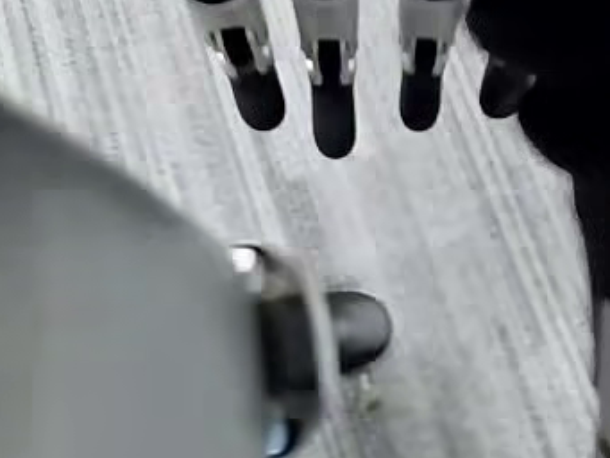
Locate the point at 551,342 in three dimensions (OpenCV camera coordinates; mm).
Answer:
(206, 95, 423)

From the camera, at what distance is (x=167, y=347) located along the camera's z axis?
13.6 centimetres

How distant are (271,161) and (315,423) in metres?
0.32

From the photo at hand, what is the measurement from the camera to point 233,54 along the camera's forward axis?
15.1 cm

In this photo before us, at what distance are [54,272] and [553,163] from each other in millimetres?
105

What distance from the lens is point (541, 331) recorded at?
425mm

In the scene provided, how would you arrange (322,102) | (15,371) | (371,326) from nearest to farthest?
1. (15,371)
2. (322,102)
3. (371,326)

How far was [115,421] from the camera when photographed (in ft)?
0.41

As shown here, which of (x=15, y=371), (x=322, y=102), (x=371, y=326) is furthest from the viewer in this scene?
(x=371, y=326)

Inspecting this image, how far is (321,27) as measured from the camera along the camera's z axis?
14.0cm

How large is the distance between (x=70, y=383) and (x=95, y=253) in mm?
28

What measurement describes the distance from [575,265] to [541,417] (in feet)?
0.43

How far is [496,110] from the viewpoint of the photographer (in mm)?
157

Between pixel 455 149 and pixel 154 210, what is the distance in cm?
37.2

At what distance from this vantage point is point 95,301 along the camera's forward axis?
12.6 cm

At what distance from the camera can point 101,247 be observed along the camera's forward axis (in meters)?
0.13

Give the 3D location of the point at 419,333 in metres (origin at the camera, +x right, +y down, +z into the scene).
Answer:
(0.094, 0.085, 0.428)

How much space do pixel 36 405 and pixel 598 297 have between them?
0.350 feet

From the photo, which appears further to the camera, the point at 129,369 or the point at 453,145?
the point at 453,145

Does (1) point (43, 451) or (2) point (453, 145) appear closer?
(1) point (43, 451)

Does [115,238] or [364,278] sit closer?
[115,238]

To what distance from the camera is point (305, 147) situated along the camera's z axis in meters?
0.46

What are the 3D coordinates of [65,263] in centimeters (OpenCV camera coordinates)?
(-5.0, 0.7, 12.4)
